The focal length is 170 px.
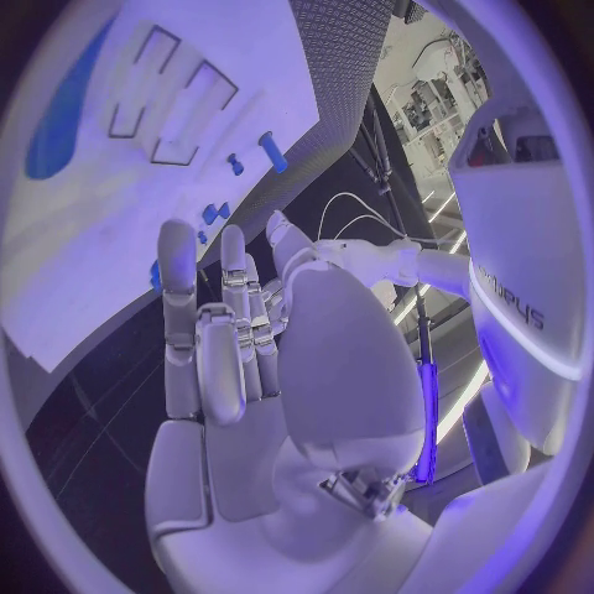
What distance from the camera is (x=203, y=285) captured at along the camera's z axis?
0.910 metres

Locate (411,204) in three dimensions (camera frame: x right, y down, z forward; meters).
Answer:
(1.013, -0.618, 1.115)

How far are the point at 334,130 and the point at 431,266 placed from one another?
1.282ft

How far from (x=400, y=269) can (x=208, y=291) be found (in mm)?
954

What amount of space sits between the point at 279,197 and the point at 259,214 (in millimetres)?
79

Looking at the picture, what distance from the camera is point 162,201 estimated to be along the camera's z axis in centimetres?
13.8

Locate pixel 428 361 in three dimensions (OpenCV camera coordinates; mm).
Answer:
(534, 204, 502)

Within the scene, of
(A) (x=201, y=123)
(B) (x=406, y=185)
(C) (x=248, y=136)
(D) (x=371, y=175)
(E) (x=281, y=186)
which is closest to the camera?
(A) (x=201, y=123)

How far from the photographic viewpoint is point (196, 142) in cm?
9.8

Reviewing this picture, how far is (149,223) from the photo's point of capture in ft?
0.473

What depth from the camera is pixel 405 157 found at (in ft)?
3.356

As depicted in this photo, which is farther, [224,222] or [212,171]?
[224,222]

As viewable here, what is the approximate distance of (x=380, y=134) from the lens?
46.6 centimetres

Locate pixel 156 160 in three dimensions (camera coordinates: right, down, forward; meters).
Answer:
(-0.094, -0.076, 0.080)

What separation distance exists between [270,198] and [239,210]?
13.0cm

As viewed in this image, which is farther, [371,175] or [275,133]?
[371,175]

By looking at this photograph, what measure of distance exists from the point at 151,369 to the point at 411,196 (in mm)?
1976

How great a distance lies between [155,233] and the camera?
168 millimetres

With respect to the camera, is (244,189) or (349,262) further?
(349,262)

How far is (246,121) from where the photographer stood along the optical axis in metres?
0.133

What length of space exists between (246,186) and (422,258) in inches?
19.49

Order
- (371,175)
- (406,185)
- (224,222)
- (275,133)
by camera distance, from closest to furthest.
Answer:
1. (275,133)
2. (224,222)
3. (371,175)
4. (406,185)

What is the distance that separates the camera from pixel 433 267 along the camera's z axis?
372mm
